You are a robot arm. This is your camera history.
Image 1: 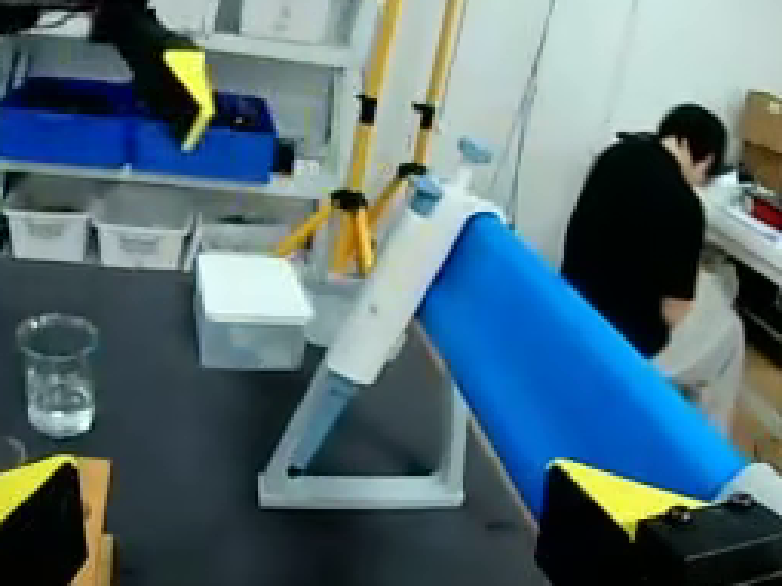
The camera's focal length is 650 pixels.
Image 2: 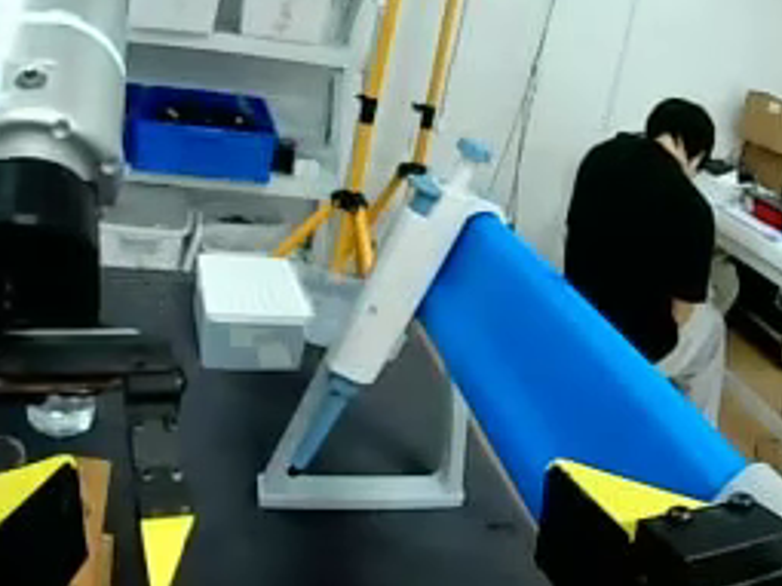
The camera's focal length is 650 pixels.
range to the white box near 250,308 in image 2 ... 61.6 centimetres
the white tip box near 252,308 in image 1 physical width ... 11.3 centimetres
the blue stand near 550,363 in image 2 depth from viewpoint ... 23.3 centimetres
